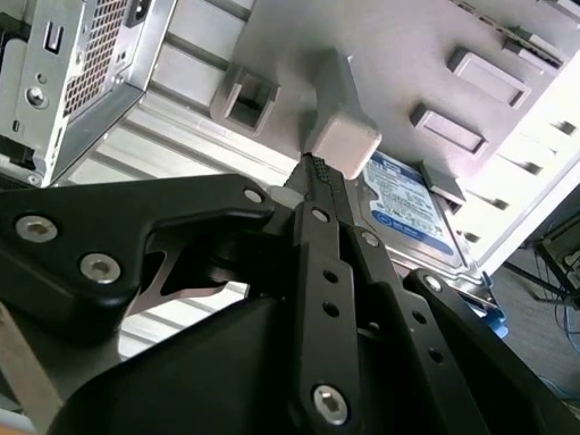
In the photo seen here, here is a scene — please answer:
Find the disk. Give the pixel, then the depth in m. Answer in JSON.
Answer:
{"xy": [413, 208], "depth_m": 0.296}

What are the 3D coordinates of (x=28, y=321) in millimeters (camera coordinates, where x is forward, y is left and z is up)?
(71, 42, -17)

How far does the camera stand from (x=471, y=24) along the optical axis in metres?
0.31

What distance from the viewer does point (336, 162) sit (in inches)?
8.57

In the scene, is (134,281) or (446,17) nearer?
(134,281)

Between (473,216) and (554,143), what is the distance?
0.283 feet

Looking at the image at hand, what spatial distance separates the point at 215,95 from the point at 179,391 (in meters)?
0.31

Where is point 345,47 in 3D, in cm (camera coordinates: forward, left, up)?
(32.0, -4.0, 12.2)

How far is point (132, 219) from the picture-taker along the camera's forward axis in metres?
0.09

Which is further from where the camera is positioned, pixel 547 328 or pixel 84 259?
pixel 547 328

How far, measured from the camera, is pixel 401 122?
348 mm

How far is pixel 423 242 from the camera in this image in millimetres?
264

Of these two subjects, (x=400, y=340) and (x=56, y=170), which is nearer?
(x=400, y=340)

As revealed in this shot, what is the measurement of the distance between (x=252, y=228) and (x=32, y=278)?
0.05 m

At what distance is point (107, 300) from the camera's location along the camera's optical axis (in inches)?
2.71

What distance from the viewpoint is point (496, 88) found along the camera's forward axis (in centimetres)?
32.4

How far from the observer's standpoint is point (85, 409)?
0.06m

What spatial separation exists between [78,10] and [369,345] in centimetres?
15.3
